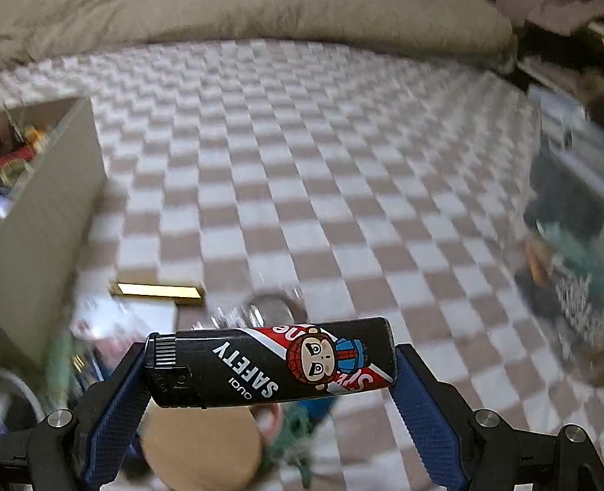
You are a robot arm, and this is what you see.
What distance is there between point <182, 39> and point <167, 424>? Use millimeters. Number only.
942
Depth of point <36, 207> from the viewer? Use millimeters. Number only.
199
Under 90 mm from the camera, point <167, 424>?
no
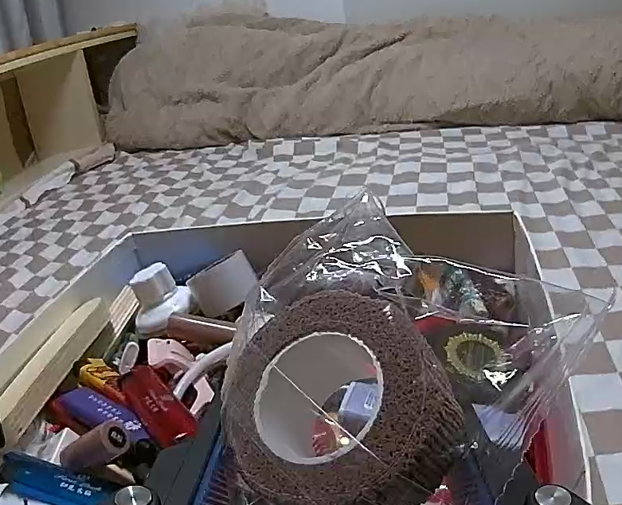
What distance is there between point <259, 179> and point <432, 115>? Use millimeters. Number only.
368
Depth of point <459, 229> from the viewer? Use millimeters. Number only.
321
Under 500 mm from the camera, point <259, 179>?
no
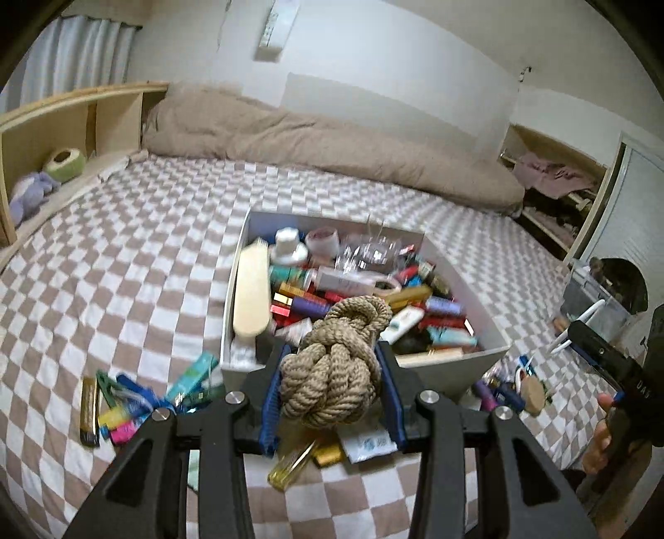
What distance is there between point <345, 282> and point <356, 320>? Use millimeters. Number only.
149
Depth of point <325, 177> from the viewer? Use millimeters. Number only.
892
Under 2000 mm from the camera, point <320, 91>?
yes
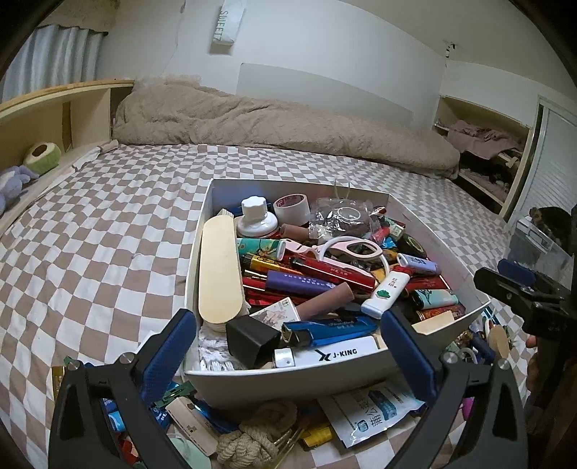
What distance is there between point <435, 163> and point <388, 75>? Use millimeters. Number only.
648
Depth of point <338, 160> from the viewer? Use millimeters. Number only.
900
Under 2000 mm from the camera, point <388, 75>?
yes
